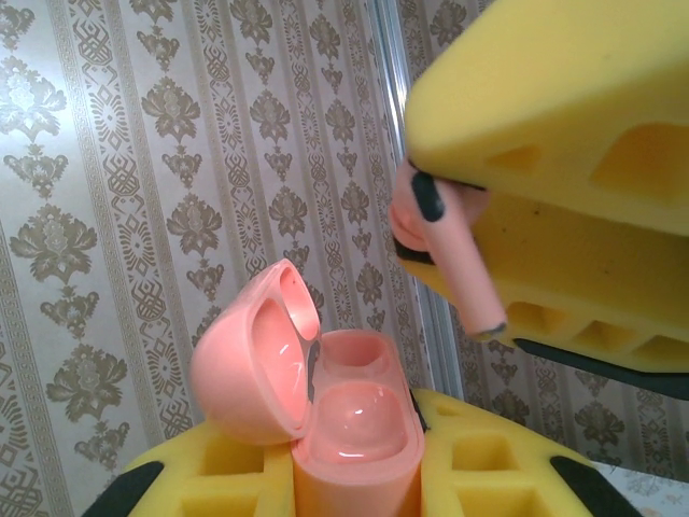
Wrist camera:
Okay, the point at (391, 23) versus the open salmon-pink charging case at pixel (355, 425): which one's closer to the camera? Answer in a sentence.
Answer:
Of the point at (391, 23) and the open salmon-pink charging case at pixel (355, 425), the lower depth value goes to the open salmon-pink charging case at pixel (355, 425).
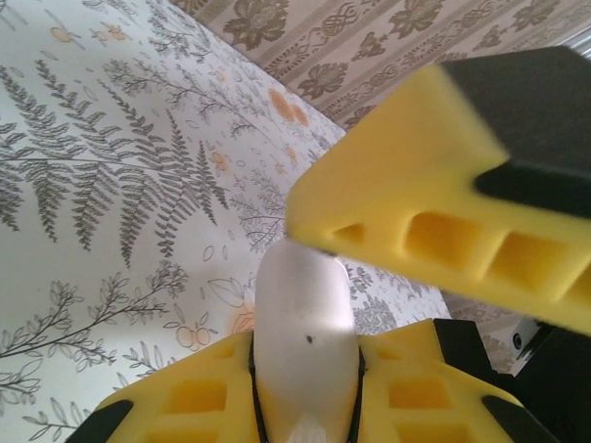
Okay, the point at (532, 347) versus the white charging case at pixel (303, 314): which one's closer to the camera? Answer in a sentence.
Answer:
Of the point at (532, 347) and the white charging case at pixel (303, 314), the lower depth value goes to the white charging case at pixel (303, 314).
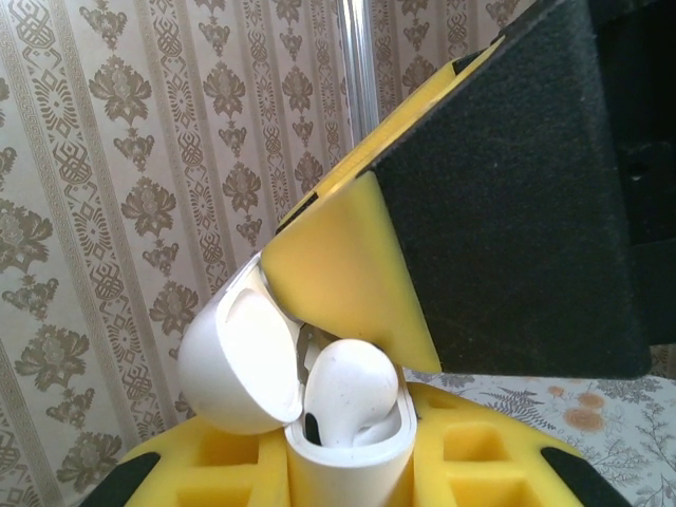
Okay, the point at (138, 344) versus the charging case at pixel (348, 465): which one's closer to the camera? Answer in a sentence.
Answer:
Of the point at (138, 344) and the charging case at pixel (348, 465), the lower depth value goes to the charging case at pixel (348, 465).
